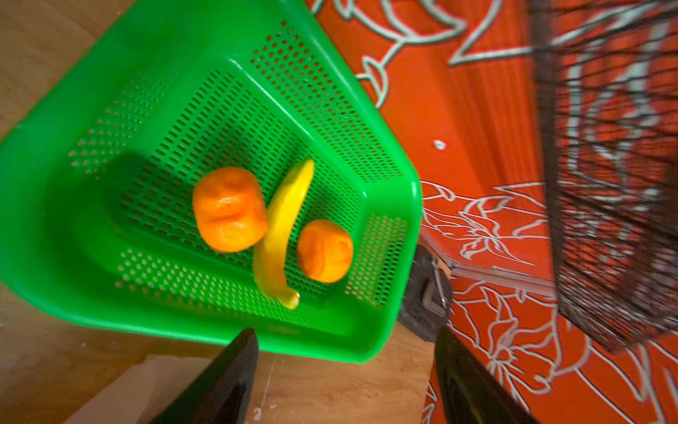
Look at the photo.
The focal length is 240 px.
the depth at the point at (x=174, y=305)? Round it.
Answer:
16cm
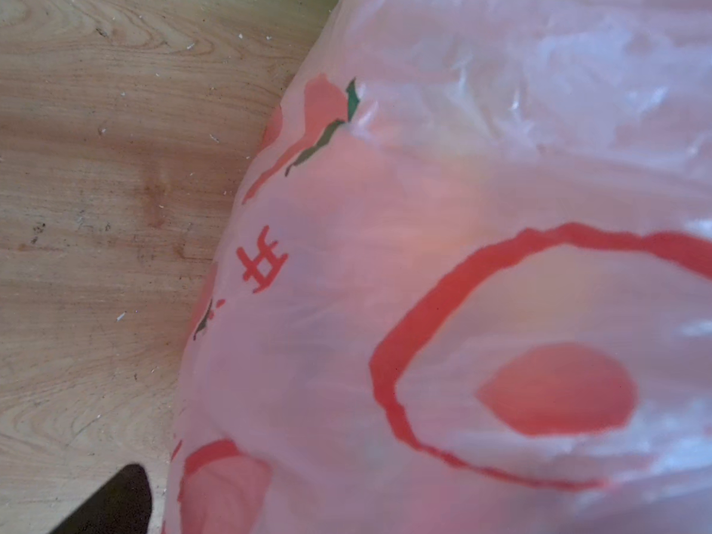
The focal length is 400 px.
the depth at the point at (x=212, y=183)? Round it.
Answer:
24cm
